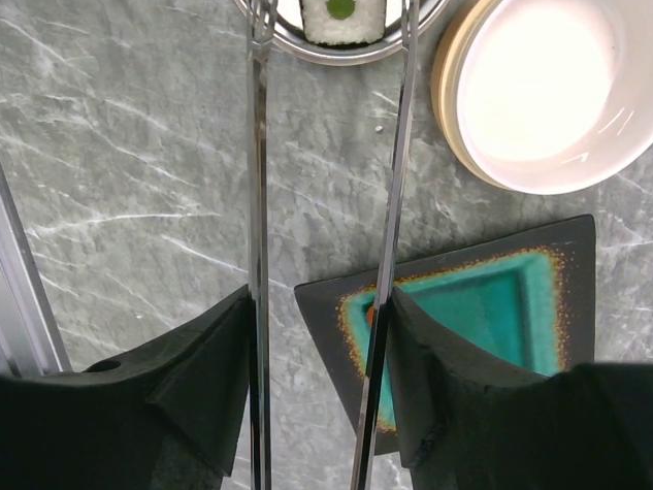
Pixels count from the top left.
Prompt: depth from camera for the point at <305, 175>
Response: The range from the camera to the point at <305, 175> is 27.5 centimetres.

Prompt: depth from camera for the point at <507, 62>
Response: The range from the camera to the point at <507, 62> is 22.0 centimetres.

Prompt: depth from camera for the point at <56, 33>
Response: The range from the camera to the point at <56, 33> is 23.8 centimetres.

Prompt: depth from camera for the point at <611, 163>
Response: The range from the camera to the point at <611, 163> is 21.0 centimetres.

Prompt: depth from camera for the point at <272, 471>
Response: The range from the camera to the point at <272, 471> is 44.1 centimetres.

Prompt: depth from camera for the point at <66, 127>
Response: The range from the camera to the point at <66, 127> is 26.4 centimetres.

